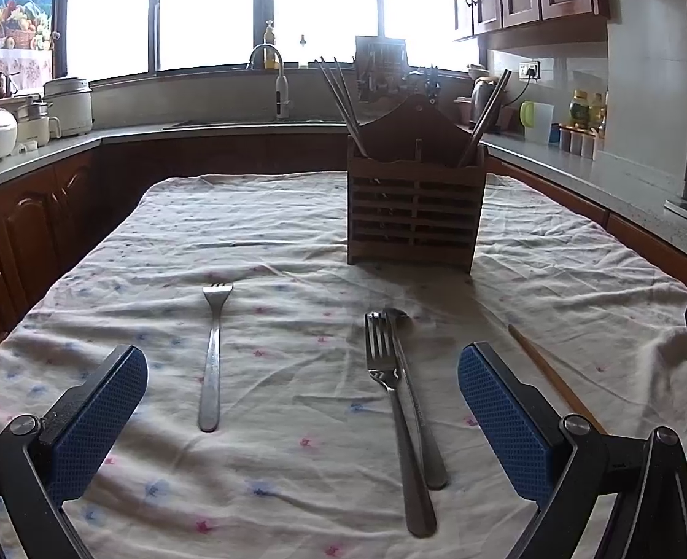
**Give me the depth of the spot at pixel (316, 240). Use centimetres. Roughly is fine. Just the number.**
47

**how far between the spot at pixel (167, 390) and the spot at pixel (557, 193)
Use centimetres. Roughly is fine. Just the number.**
86

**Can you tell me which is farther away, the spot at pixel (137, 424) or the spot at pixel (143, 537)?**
spot at pixel (137, 424)

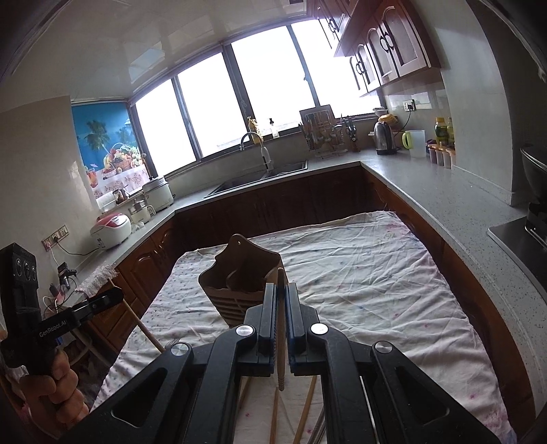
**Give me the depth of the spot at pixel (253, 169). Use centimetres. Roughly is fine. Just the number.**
190

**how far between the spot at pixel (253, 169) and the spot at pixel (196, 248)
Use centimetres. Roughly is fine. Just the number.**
89

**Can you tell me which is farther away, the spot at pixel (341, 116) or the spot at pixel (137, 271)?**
spot at pixel (341, 116)

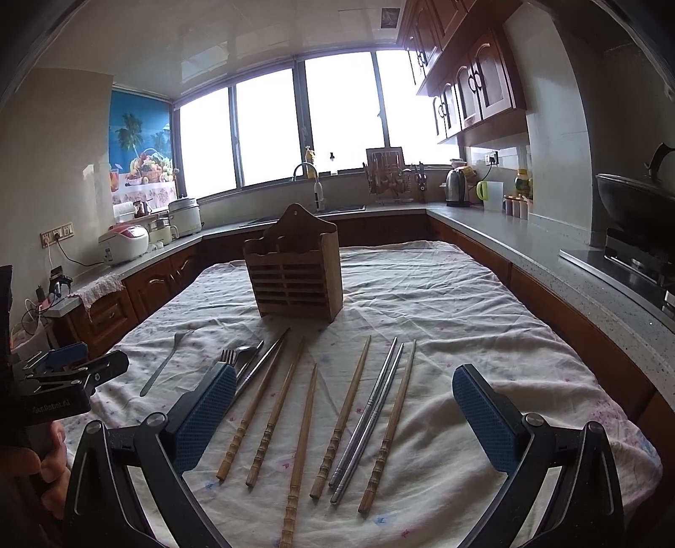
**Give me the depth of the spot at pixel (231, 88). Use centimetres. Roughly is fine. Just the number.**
173

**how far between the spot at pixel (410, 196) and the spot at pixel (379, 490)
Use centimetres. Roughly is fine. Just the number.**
181

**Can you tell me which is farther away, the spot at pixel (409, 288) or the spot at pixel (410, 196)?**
spot at pixel (410, 196)

